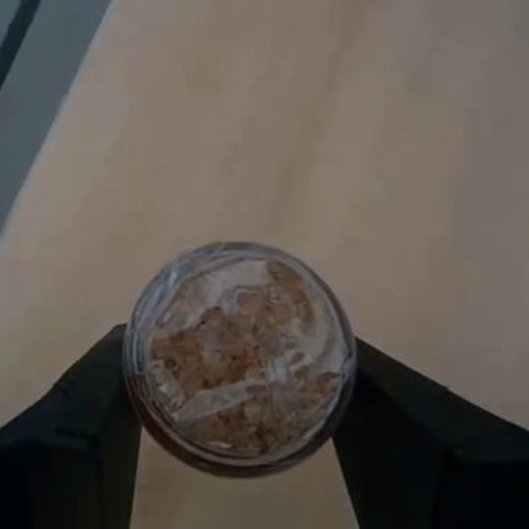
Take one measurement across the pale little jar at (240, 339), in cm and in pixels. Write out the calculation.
Real span: about 3.7 cm
Edge pixels: (240, 243), (240, 475)
Span in the image = 475 - 243 = 232 px
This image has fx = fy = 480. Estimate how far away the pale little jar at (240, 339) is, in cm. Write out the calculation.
Depth = focal length * real span / span in the image = 480 * 3.7 / 232 = 7.7 cm
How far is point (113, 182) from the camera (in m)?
0.177
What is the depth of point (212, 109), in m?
0.173
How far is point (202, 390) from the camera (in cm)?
7.1
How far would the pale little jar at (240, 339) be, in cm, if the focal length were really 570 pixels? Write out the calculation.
Depth = focal length * real span / span in the image = 570 * 3.7 / 232 = 9.1 cm
